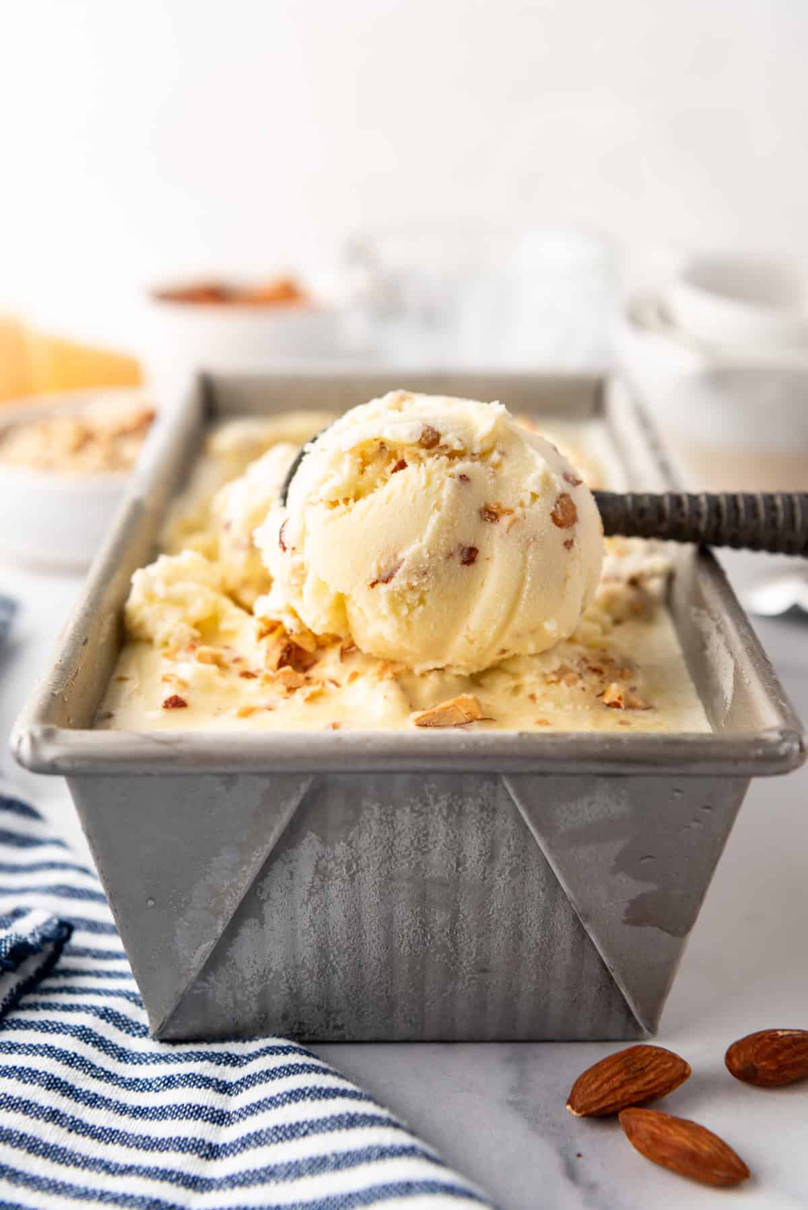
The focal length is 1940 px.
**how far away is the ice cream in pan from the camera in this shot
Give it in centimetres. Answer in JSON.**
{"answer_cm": 32.4}

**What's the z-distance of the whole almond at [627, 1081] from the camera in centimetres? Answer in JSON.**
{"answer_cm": 31.0}

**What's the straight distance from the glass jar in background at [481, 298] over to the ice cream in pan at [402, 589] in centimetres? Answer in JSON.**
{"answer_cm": 32.3}

